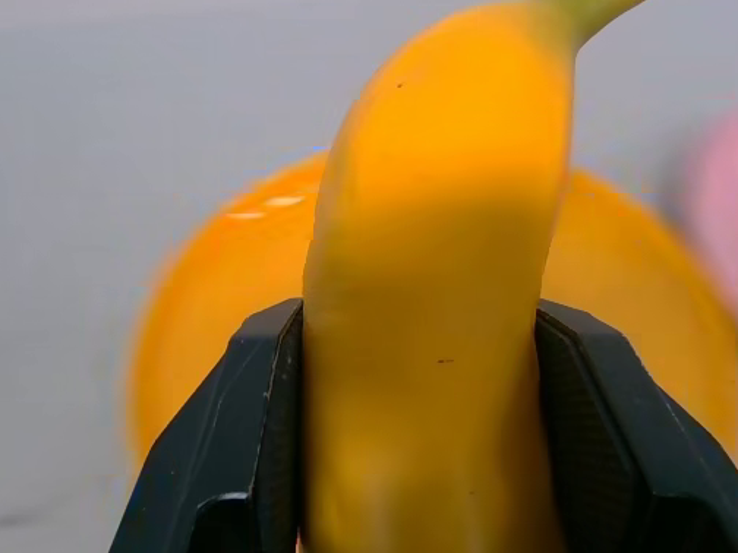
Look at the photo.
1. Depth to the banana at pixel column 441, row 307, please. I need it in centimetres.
7.8 cm or so.
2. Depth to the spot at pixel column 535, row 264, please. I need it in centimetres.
8.5 cm or so.
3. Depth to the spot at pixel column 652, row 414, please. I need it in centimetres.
6.5 cm or so.
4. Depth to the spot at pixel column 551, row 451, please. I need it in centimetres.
8.0 cm or so.
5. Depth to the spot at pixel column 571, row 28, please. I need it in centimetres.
9.6 cm or so.
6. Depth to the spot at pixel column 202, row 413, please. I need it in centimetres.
6.7 cm or so.
